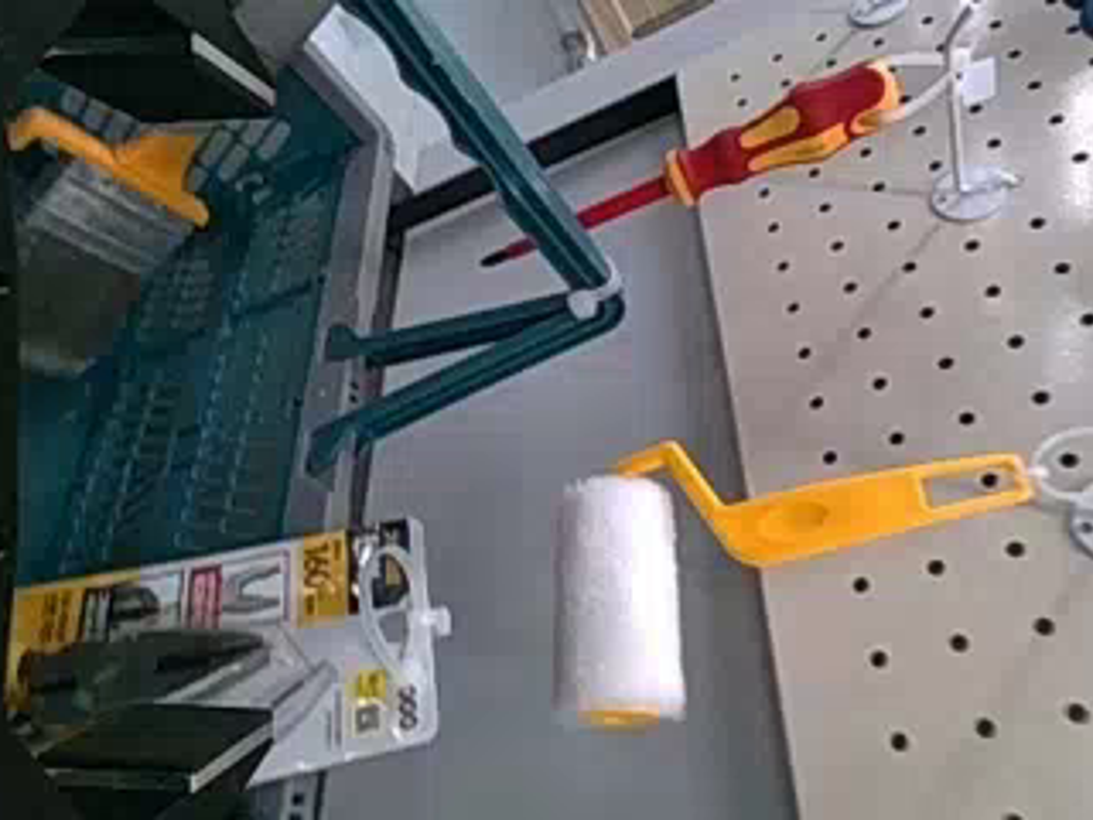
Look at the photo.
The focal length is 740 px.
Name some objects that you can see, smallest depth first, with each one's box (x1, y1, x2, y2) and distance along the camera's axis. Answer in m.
white plastic ring: [567, 260, 622, 321]; 0.227 m
yellow paint roller: [557, 441, 1035, 728]; 0.242 m
teal plastic basket: [17, 72, 359, 584]; 0.298 m
red yellow screwdriver: [482, 58, 902, 266]; 0.300 m
metal pegboard hook: [929, 7, 1021, 222]; 0.356 m

